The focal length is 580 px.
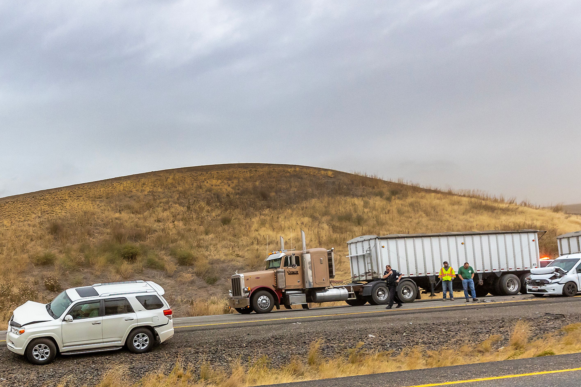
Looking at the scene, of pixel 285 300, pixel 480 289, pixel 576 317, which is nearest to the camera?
pixel 576 317

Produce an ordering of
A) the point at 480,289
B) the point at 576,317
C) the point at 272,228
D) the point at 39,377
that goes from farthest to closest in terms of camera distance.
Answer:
1. the point at 272,228
2. the point at 480,289
3. the point at 576,317
4. the point at 39,377

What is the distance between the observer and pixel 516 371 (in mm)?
9915

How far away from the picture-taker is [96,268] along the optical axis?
4174 cm

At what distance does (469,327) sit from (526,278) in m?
11.5

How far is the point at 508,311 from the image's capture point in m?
21.1

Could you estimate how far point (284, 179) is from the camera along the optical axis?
240 ft

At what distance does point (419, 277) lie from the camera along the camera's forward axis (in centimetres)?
2867

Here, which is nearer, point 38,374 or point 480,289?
point 38,374

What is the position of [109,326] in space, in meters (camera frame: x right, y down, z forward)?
(-4.78, 3.52, 15.17)

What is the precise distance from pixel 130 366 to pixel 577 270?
1995 cm

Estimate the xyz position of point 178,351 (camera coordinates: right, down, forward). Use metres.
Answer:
(-3.05, 4.33, 15.74)

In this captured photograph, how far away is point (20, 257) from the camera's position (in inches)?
1676

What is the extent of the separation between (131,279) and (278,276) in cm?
1844

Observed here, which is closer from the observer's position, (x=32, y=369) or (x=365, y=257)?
(x=32, y=369)

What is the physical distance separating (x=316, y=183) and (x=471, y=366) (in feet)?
200

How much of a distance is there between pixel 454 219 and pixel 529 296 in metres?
30.3

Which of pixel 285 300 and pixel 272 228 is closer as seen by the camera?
pixel 285 300

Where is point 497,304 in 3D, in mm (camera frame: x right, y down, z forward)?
(8192, 4396, 23343)

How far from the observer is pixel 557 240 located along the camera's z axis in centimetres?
3742

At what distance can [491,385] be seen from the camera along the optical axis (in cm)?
897

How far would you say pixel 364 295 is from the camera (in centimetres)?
2700

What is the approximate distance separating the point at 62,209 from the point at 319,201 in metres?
27.2
